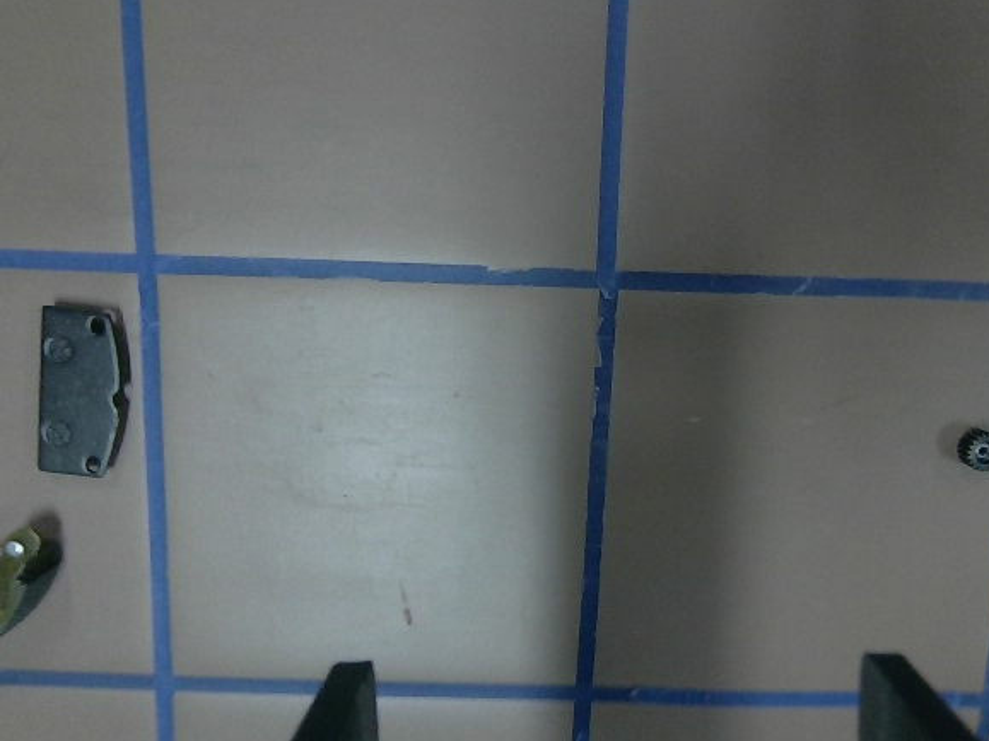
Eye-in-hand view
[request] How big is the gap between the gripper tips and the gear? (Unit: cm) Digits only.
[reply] 35.5
